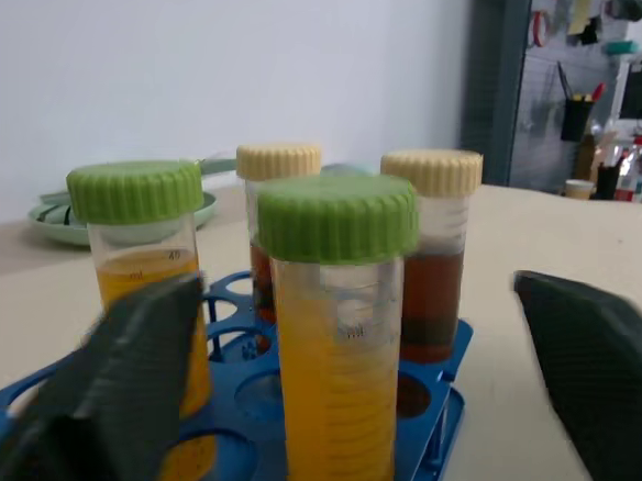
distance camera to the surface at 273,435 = 0.12 m
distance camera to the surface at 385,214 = 0.08 m
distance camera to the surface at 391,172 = 0.14 m
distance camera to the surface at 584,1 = 1.29 m
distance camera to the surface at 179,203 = 0.12 m
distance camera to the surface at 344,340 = 0.09 m
